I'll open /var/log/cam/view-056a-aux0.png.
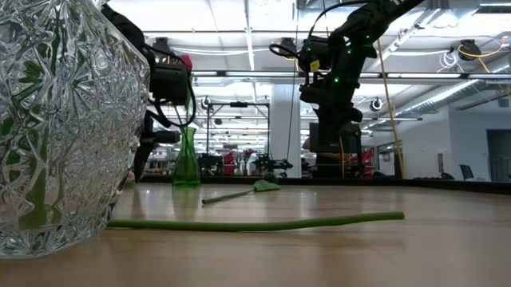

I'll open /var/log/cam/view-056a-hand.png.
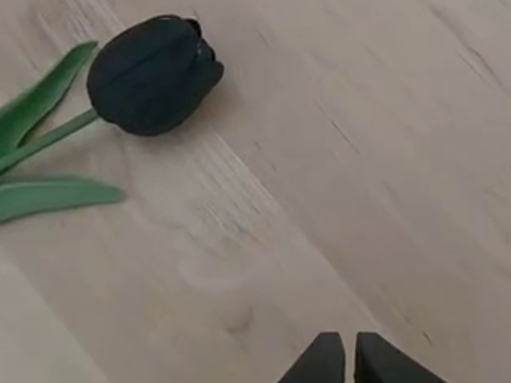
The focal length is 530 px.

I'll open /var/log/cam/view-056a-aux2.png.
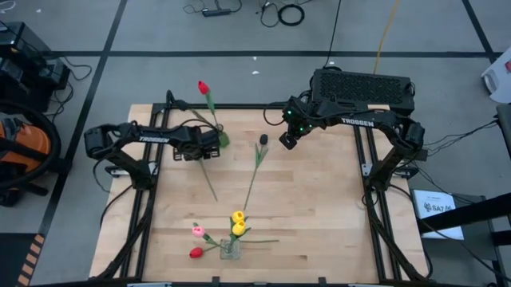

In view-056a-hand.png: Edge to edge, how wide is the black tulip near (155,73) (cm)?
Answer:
4.4
